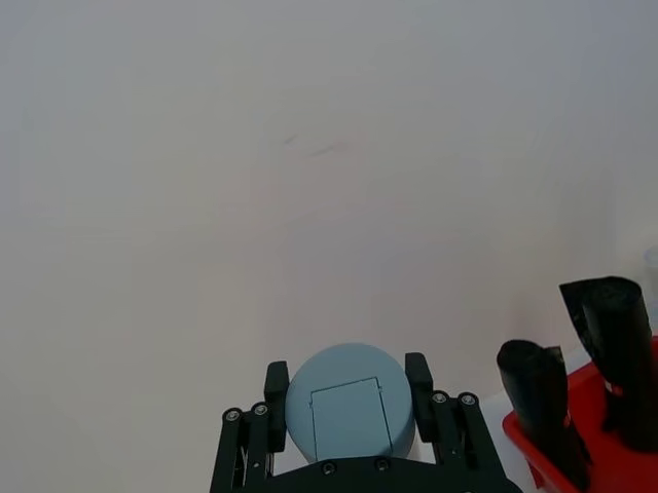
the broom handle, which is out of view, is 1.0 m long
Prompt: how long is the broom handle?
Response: 1.0 m

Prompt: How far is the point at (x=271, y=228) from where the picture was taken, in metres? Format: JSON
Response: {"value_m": 0.382}

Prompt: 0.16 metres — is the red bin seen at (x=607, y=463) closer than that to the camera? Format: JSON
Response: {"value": false}

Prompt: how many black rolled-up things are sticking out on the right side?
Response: two of them

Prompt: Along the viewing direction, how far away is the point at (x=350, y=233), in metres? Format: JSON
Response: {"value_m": 0.401}

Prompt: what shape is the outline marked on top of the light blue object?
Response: it looks like a square.

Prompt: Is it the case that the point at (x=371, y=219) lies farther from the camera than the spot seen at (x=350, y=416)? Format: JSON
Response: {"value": true}

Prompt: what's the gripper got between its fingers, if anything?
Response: a round light blue object

